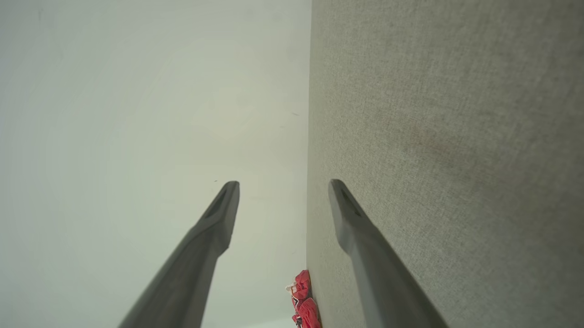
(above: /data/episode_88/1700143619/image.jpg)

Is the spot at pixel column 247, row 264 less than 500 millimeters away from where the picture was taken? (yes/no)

No

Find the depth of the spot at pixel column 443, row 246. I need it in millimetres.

133 millimeters

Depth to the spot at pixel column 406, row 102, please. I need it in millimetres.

142 millimeters

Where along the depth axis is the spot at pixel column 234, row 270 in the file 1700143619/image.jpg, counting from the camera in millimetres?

940 millimeters

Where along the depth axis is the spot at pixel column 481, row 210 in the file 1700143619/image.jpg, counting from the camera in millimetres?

108 millimeters

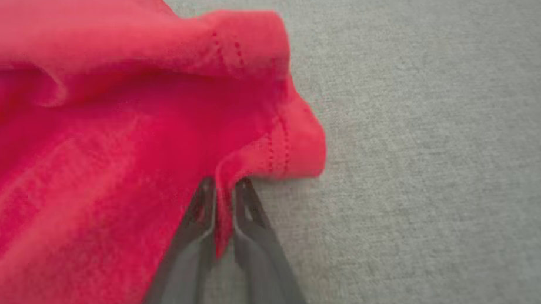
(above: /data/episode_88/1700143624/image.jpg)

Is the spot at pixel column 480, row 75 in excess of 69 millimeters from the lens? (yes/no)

Yes

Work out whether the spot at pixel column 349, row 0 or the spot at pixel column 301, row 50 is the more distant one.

The spot at pixel column 349, row 0

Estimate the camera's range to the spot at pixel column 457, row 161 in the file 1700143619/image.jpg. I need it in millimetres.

116 millimeters

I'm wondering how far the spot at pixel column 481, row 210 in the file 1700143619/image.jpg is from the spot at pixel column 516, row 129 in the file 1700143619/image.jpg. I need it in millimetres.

41 millimeters

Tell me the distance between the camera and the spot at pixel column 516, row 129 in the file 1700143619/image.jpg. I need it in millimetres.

88 millimeters

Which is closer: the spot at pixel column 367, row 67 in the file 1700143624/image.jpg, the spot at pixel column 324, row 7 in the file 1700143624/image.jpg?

The spot at pixel column 367, row 67 in the file 1700143624/image.jpg

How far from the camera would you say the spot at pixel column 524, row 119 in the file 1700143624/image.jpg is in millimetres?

129 millimeters

